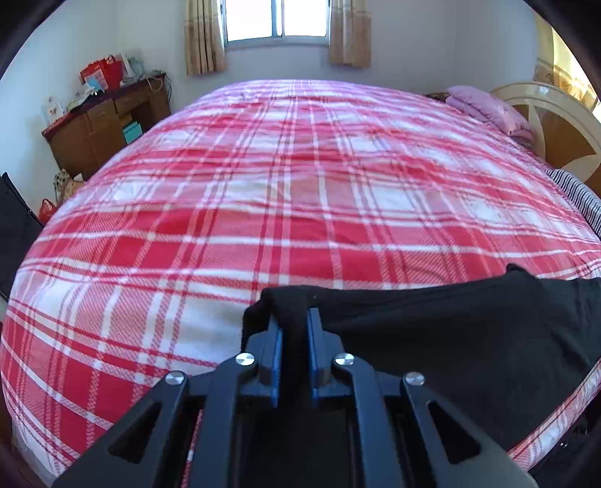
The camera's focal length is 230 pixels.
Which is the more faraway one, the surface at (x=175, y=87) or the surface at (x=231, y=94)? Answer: The surface at (x=175, y=87).
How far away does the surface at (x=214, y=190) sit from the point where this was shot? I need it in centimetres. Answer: 23 cm.
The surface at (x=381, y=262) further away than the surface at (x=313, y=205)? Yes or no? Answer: No.
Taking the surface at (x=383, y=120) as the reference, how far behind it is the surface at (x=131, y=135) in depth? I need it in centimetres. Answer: 86 cm.
